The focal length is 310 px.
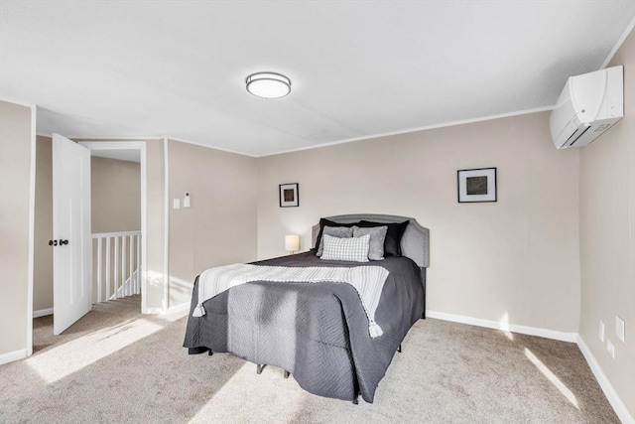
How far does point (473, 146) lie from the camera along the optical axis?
3371 mm

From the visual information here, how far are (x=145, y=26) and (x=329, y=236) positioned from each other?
2.56 meters

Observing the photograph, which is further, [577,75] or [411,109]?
[411,109]

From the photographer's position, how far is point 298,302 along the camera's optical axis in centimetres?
208

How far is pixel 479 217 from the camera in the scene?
131 inches

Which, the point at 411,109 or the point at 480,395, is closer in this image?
the point at 480,395

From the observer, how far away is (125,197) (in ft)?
17.3

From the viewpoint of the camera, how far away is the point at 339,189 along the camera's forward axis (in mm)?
4297

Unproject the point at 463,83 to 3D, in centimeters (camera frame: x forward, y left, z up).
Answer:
(244, -115, 101)

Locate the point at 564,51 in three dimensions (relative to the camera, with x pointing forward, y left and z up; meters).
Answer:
(1.95, -1.55, 1.01)

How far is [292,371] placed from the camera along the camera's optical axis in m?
2.10

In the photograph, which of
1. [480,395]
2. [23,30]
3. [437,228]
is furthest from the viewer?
[437,228]

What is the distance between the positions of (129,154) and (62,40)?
3272 millimetres

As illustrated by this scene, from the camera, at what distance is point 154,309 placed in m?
3.85

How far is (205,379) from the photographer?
2.28 metres

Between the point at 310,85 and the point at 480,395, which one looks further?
the point at 310,85

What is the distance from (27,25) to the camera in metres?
1.62

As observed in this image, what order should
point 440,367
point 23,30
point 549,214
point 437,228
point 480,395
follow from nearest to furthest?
point 23,30
point 480,395
point 440,367
point 549,214
point 437,228

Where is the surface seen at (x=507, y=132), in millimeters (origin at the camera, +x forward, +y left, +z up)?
(3195, -1956, 817)

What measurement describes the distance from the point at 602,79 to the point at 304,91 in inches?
78.0

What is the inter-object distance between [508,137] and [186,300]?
425 centimetres

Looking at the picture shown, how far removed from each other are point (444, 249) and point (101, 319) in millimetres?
4101

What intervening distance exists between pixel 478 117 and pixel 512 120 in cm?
31
